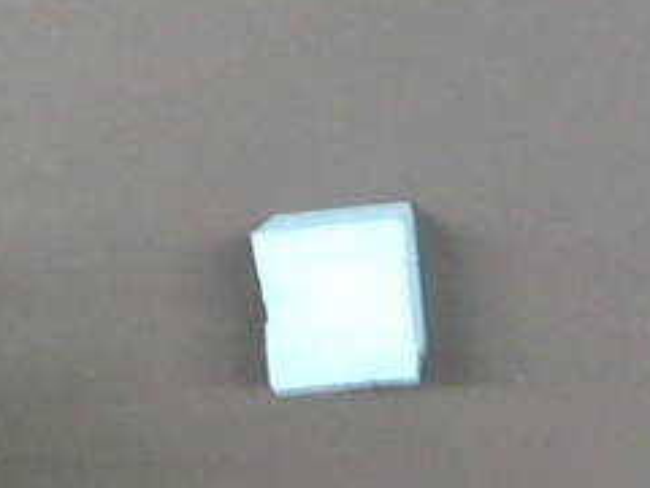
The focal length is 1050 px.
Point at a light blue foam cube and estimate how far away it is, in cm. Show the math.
Position in the image: (342, 291)
Edge pixels: (266, 306), (420, 291)
Span in the image = √((420 - 266)² + (306 - 291)²) = 155 px
Physical span ≈ 5.7 cm
Distance from the camera = focal length · physical span / span in the image = 1050 · 5.7 / 155 = 38.6 cm
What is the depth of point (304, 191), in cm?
44.1
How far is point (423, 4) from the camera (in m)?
0.42
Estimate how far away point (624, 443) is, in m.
0.46
